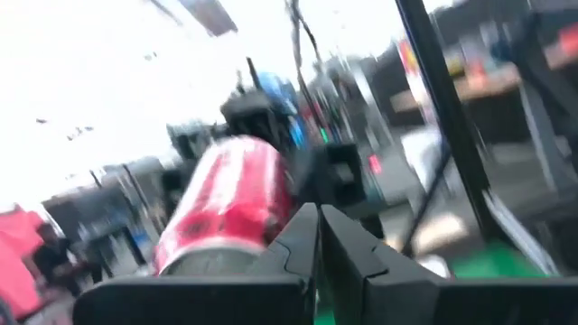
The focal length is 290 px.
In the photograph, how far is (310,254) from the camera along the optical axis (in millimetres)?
67

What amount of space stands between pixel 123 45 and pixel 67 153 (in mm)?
1605

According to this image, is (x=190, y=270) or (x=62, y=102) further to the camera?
(x=62, y=102)

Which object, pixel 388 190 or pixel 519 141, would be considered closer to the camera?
pixel 388 190

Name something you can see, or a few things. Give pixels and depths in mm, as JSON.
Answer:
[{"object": "held can", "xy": [230, 203], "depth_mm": 124}]

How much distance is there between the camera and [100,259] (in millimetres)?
3830

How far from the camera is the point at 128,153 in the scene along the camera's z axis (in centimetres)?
411.9

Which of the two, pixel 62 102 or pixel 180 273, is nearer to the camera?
pixel 180 273

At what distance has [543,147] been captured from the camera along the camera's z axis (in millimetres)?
2012

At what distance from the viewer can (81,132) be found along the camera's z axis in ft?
12.45

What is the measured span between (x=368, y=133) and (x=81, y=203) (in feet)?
12.45

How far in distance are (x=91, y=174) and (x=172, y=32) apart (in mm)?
2216

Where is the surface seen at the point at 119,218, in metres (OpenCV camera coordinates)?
(-2.328, 0.714, 3.932)

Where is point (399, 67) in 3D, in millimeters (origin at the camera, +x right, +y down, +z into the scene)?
(1349, -1226, 3639)

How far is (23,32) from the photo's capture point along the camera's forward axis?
2.84 metres

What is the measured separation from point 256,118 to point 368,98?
368.2cm

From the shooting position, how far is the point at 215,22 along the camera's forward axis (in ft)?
11.53

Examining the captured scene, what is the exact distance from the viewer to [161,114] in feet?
12.62
